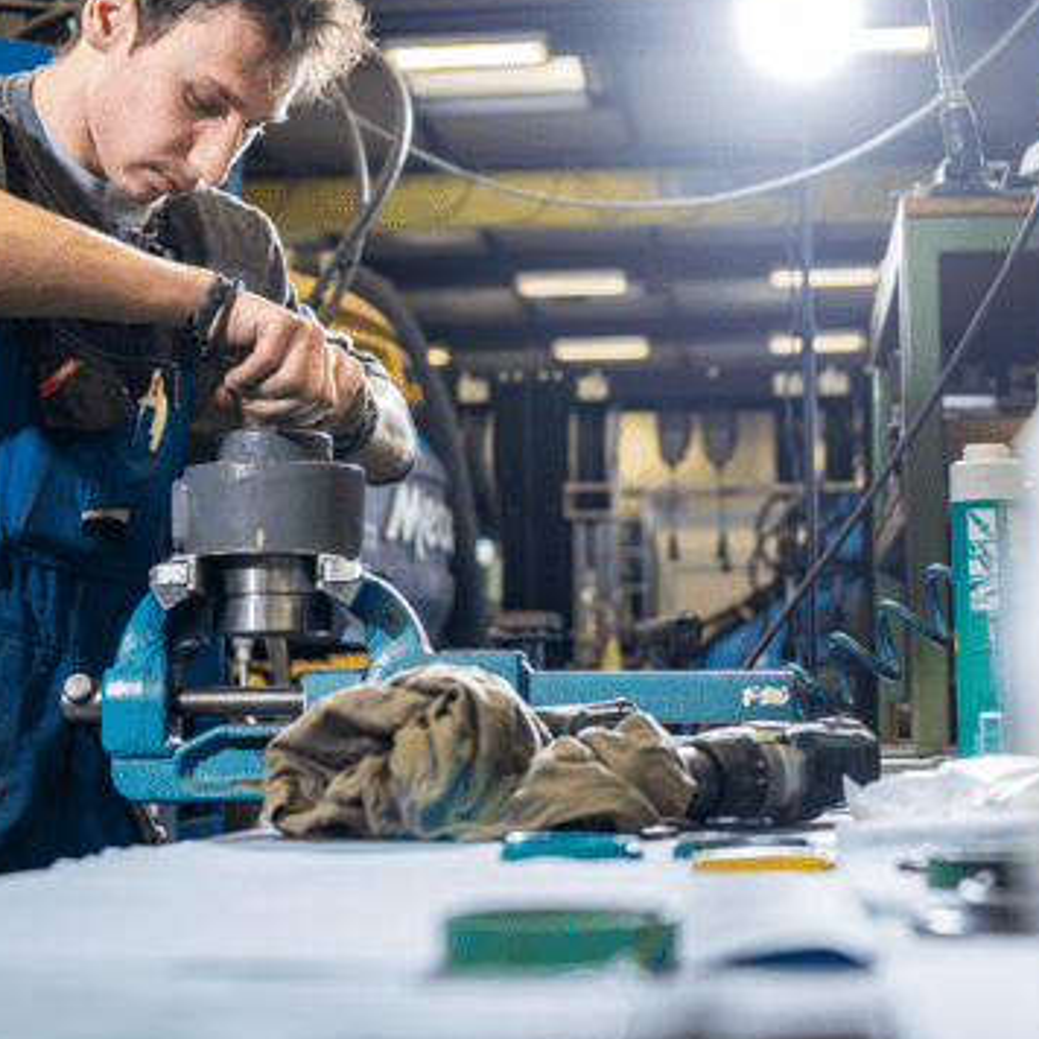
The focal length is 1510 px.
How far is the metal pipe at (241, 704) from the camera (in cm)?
117.7
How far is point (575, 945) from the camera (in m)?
0.389
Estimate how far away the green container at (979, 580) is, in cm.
120.5
